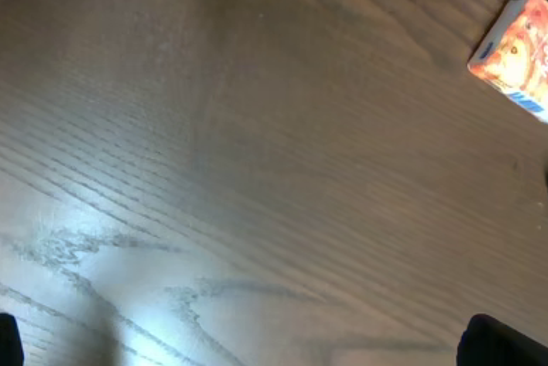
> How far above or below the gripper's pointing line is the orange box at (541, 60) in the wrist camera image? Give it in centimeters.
1.2 cm up.
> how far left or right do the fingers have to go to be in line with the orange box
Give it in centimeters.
18.9 cm to the right.
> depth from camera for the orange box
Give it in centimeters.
Approximately 28.4 cm.
